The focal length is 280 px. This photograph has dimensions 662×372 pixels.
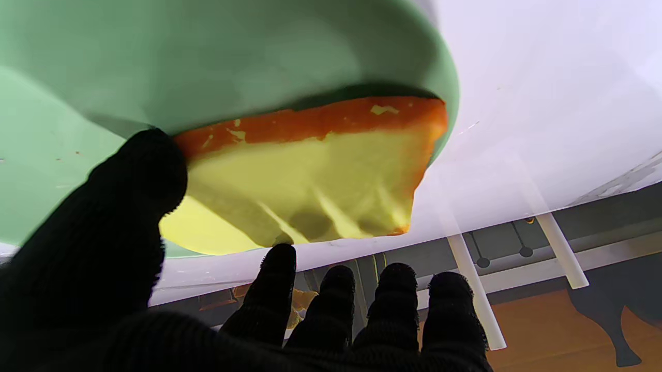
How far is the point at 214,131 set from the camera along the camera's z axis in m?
0.095

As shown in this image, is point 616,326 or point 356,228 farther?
point 616,326

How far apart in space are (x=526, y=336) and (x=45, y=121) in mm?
549

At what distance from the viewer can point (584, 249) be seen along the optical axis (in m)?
0.417

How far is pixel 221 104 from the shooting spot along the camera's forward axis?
0.088m

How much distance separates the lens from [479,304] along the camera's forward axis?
417 mm

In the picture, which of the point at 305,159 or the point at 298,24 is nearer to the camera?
the point at 298,24

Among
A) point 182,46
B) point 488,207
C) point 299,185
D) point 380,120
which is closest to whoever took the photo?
point 182,46

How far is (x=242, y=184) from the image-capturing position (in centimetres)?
10.7

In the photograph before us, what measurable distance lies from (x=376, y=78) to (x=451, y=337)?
9.1 centimetres

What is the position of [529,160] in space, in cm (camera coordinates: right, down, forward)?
(16.0, -2.4, 21.4)

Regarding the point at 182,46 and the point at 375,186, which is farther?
the point at 375,186

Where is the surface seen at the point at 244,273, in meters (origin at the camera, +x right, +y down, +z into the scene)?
(-0.104, 0.112, 0.393)

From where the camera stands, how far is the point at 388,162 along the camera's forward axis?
10.5 cm

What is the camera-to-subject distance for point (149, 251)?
63 mm

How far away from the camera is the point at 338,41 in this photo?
0.075m

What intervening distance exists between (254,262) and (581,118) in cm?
32.3

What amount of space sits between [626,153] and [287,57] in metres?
0.326

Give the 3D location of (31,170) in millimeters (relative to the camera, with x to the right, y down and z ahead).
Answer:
(-101, -8, 98)

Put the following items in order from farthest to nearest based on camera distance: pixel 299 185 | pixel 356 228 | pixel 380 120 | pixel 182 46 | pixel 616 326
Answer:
1. pixel 616 326
2. pixel 356 228
3. pixel 299 185
4. pixel 380 120
5. pixel 182 46

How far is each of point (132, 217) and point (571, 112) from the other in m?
0.210

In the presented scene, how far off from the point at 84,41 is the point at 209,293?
498 mm

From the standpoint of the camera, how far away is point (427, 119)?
0.091m
